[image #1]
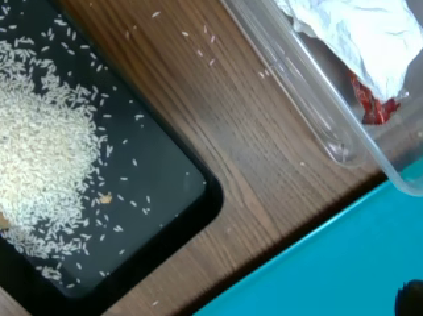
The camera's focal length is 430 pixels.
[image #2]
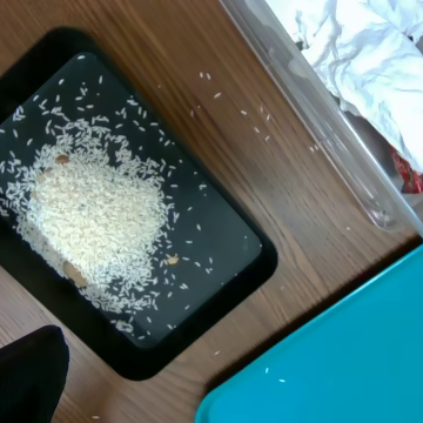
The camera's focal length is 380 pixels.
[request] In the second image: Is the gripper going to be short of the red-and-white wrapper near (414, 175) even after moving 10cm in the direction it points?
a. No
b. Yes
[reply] b
